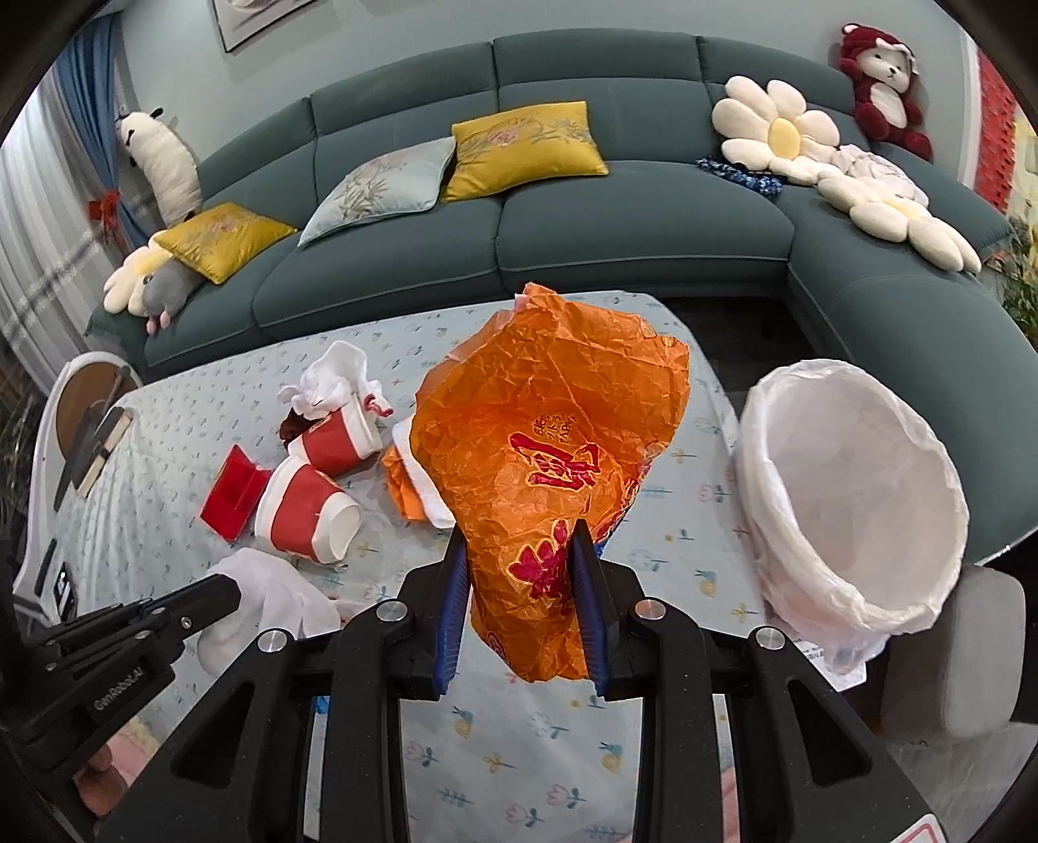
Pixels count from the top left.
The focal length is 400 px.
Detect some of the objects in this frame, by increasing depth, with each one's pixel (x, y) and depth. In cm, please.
1. crumpled white tissue: [274, 594], 16.2 cm
2. red white paper cup: [301, 510], 28.5 cm
3. crumpled white tissue: [436, 511], 29.4 cm
4. red white paper cup: [338, 443], 34.2 cm
5. crumpled white tissue: [329, 382], 35.4 cm
6. red box: [239, 486], 35.8 cm
7. yellow pillow: [498, 152], 85.2 cm
8. light blue pillow: [408, 180], 86.6 cm
9. yellow pillow: [217, 242], 94.2 cm

